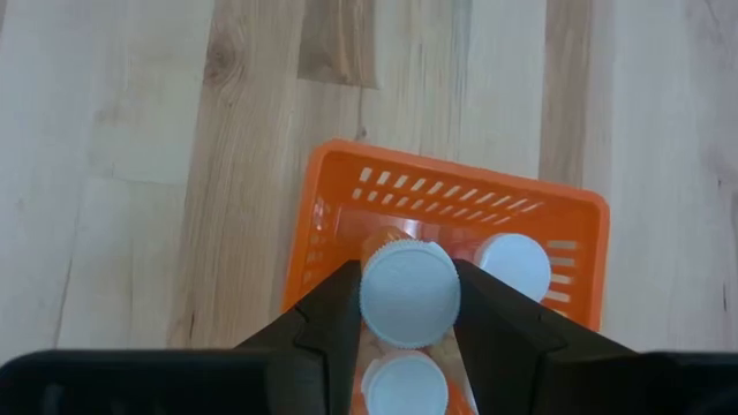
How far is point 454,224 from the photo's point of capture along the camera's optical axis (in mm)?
186

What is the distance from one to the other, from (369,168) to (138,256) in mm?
114

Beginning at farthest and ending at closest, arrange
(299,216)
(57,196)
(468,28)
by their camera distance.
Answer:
(468,28) → (57,196) → (299,216)

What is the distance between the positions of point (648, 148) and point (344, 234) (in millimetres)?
180

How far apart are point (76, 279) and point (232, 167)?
3.25 inches

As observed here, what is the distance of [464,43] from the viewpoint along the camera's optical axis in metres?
0.200

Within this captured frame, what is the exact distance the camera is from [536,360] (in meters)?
0.061

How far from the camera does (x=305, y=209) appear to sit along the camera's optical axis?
12.4 cm

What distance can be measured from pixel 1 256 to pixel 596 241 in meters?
0.244

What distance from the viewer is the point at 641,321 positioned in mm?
202

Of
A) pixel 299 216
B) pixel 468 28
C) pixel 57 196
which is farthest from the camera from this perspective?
pixel 468 28

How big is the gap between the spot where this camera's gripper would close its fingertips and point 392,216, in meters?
0.077

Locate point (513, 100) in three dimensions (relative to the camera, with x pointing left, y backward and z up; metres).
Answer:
(-0.077, -0.202, 0.059)

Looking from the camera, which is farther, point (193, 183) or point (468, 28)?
point (468, 28)

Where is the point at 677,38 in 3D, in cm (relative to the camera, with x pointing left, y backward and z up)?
(-18.2, -22.1, 10.2)

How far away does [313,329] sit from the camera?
0.217ft

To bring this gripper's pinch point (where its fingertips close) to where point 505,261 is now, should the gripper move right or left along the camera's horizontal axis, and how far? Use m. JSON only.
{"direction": "right", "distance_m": 0.035}

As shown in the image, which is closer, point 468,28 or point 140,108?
point 140,108

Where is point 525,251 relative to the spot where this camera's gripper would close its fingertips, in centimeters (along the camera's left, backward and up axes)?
(-4.2, -1.7, 0.5)

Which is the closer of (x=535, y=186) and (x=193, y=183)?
(x=535, y=186)

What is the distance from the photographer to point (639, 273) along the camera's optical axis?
0.204 m

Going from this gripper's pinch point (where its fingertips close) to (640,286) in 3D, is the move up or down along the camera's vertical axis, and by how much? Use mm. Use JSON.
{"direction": "down", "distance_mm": 23}

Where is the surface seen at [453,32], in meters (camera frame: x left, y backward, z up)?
(-0.044, -0.200, 0.095)

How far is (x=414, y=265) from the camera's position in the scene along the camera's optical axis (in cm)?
9.5

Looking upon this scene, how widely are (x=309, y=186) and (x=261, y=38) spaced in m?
0.103

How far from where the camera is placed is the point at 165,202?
0.562 ft

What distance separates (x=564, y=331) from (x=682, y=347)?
8.01 inches
